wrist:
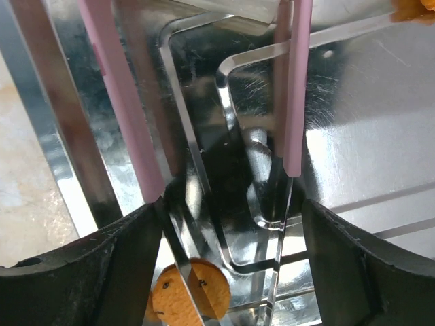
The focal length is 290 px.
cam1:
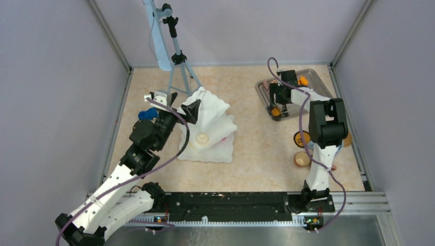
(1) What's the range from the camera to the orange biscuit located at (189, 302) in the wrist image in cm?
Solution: 15.9 cm
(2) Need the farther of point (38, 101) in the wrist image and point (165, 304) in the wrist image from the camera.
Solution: point (165, 304) in the wrist image
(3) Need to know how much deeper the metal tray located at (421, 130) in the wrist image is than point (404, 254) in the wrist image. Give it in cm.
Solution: 6.0 cm
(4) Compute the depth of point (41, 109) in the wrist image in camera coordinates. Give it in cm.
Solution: 13.8 cm
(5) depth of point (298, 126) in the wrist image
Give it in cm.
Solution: 12.7 cm
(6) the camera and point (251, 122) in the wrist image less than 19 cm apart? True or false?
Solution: true
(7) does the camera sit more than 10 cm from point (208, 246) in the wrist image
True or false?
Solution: true
